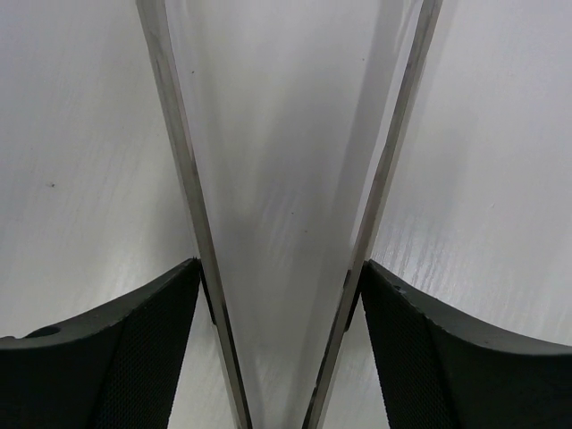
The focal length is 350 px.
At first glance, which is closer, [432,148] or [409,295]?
[409,295]

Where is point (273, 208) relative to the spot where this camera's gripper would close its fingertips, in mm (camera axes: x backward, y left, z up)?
(2, 2, 24)

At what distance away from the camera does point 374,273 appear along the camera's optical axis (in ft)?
0.43

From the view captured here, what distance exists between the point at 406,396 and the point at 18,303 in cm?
15.9

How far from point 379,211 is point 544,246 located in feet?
0.24

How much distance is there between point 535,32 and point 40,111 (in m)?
0.21

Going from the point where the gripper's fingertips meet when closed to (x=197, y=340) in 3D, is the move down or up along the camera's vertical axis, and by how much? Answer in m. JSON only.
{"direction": "down", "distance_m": 0.033}

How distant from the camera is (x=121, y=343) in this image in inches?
3.12

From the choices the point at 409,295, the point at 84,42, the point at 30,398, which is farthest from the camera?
the point at 84,42

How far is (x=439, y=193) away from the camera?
0.482ft

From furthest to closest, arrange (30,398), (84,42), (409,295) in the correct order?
(84,42) > (409,295) > (30,398)

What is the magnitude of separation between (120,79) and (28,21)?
0.04 metres

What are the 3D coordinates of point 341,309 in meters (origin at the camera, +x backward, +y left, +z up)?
(-0.150, -0.024, -0.040)

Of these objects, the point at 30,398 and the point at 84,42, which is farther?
the point at 84,42

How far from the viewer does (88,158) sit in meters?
0.15

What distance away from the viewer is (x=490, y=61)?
14.4cm

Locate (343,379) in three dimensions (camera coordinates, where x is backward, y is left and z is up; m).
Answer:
(-0.152, -0.025, -0.071)

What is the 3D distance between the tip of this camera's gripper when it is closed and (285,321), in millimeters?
25

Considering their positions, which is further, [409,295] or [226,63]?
[226,63]

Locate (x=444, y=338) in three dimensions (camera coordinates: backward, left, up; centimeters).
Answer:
(-7.5, -3.4, -2.6)

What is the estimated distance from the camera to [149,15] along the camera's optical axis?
0.14 m

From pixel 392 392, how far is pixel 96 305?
0.12 metres

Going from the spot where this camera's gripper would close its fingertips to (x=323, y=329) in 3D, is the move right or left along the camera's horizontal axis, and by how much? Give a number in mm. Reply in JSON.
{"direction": "right", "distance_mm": 20}

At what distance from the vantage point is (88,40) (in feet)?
0.47

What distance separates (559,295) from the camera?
150 mm

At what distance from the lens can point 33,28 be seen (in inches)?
5.64

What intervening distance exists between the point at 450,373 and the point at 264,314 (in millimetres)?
90
